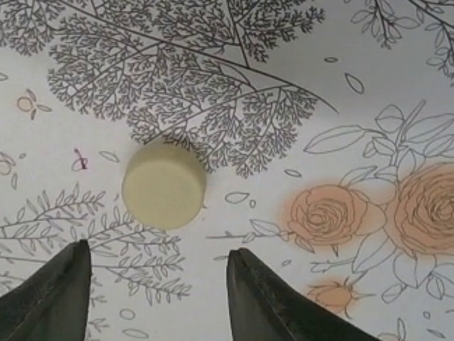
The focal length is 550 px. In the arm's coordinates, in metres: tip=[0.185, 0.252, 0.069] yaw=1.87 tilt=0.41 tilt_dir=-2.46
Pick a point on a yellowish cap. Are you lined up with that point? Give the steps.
Yellowish cap: at (164, 185)
Going straight down, the gripper lands at: (181, 176)
Gap right in the picture: about -0.005 m
Gap up in the picture: about -0.004 m
Picture right, in the arm's axes = (cos(yaw), sin(yaw)) = (cos(1.87), sin(1.87)) = (-0.295, 0.956)
Picture up, in the arm's axes = (-sin(yaw), cos(yaw)) = (-0.956, -0.295)
Move = gap right * picture right + gap up * picture up = -0.005 * (-0.295, 0.956) + (-0.004) * (-0.956, -0.295) = (0.005, -0.004) m
New position = tip + move = (0.185, 0.252) + (0.005, -0.004) = (0.190, 0.248) m
Length of the move = sqrt(0.005^2 + (-0.004)^2) = 0.006 m
Lined up (within 0.02 m)? 0.006 < 0.02, so yes
